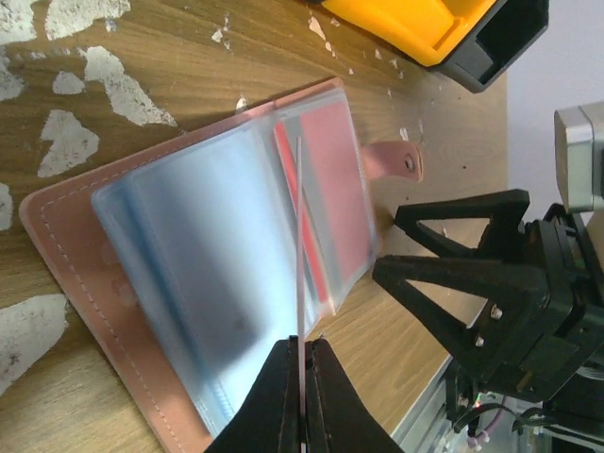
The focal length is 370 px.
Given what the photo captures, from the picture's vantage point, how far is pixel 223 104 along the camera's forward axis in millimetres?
137

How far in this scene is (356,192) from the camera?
0.197 metres

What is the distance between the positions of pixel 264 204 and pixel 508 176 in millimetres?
621

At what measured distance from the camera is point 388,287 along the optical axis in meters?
0.206

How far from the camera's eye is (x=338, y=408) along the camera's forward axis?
0.197ft

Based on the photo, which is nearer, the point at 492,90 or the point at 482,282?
the point at 482,282

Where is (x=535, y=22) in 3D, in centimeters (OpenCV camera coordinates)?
(18.6, -16.5, 28.9)

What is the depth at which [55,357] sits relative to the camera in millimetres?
96

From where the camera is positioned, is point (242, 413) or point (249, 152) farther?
point (249, 152)

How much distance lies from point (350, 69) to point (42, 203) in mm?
169

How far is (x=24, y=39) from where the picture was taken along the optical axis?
0.089 metres

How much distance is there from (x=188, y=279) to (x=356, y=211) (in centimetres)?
10.5

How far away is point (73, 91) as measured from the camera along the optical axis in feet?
0.319

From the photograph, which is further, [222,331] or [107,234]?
[222,331]

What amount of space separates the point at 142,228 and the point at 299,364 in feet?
0.203

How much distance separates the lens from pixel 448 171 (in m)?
0.351

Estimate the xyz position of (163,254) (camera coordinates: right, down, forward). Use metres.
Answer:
(-0.042, 0.007, 0.114)
